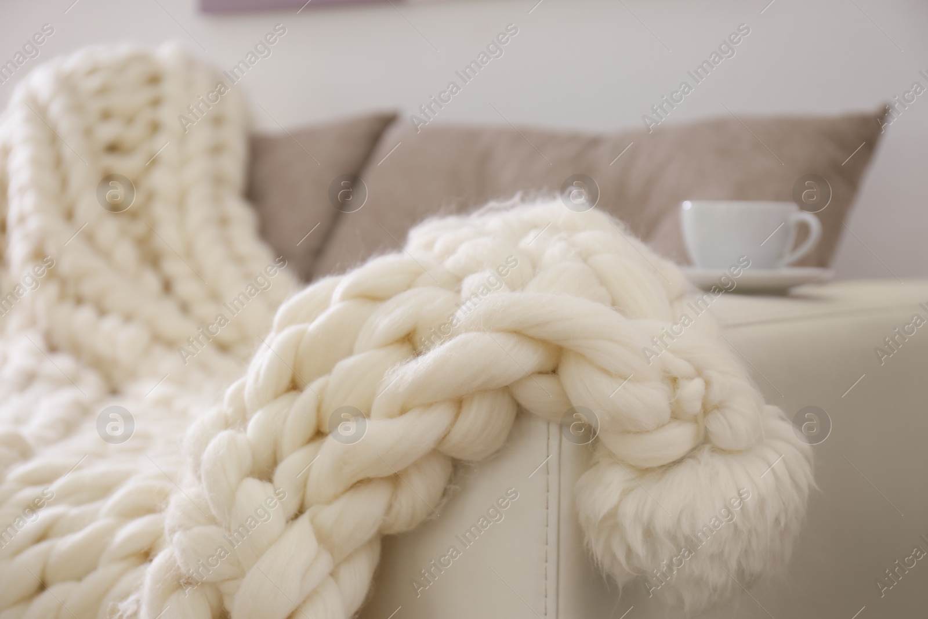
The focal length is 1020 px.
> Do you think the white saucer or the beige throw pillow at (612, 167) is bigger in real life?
the beige throw pillow
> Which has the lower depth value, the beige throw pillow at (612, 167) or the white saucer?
the white saucer
